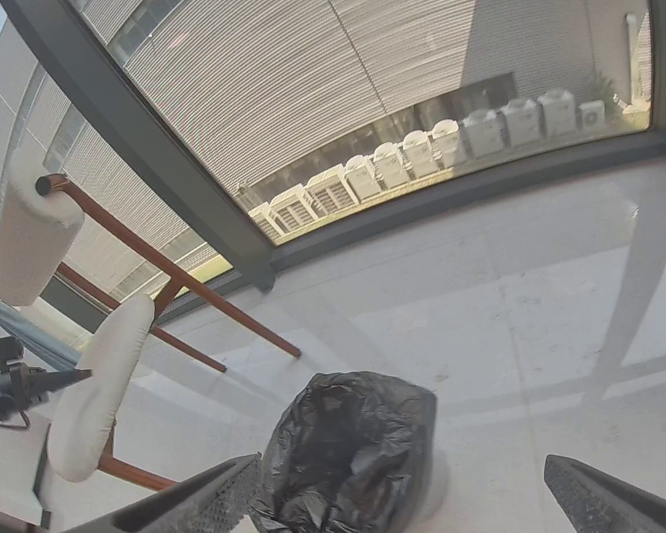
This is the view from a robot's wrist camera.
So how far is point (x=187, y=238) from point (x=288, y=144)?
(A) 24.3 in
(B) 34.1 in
A
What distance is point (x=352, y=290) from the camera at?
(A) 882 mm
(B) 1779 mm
A
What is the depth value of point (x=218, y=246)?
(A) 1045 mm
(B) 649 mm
A
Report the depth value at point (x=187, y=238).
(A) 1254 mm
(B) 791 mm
A
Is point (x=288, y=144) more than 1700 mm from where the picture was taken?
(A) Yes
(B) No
B
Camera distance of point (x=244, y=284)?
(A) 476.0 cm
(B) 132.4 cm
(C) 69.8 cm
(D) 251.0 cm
B
